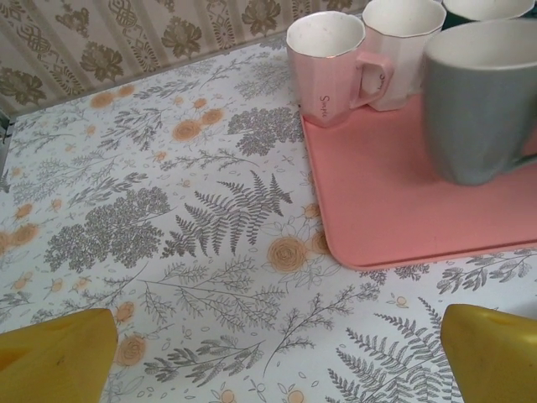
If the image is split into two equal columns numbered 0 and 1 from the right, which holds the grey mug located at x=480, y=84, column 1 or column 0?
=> column 0
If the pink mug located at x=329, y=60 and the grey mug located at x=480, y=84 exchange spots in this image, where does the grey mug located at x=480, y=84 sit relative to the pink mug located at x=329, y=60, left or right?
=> left
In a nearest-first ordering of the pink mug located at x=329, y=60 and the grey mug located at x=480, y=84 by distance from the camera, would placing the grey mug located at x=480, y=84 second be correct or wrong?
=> wrong
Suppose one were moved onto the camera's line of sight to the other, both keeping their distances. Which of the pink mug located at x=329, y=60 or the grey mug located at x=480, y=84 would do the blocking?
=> the grey mug
